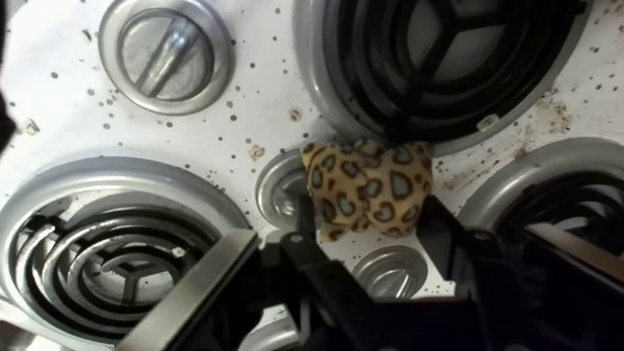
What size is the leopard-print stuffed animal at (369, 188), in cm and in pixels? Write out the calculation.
Actual size ≈ 5.4 cm
Edges: (309, 192), (430, 185)
Apparent size = √((430 - 309)² + (192 - 185)²) = 121 px
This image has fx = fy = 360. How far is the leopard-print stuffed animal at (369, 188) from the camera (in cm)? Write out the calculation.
Distance from the camera = focal length × actual size / apparent size = 360 × 5.4 / 121 = 16.1 cm
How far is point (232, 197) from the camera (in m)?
0.20
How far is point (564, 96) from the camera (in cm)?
19.2
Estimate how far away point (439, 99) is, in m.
0.17
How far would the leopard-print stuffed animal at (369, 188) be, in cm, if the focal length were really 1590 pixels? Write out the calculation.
Distance from the camera = focal length × actual size / apparent size = 1590 × 5.4 / 121 = 71.0 cm
